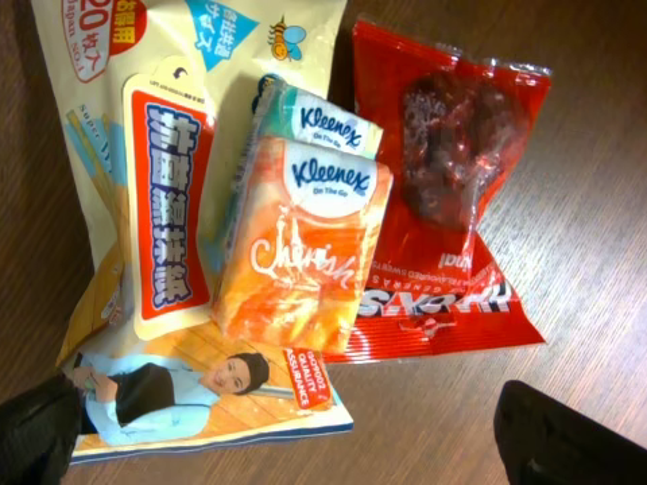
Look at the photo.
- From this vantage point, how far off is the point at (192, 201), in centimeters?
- 17.5 cm
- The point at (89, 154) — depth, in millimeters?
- 166 mm
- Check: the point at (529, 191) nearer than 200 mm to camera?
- nope
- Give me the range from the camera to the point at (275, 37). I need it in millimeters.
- 189 mm
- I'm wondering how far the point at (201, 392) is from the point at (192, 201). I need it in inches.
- 3.0 in
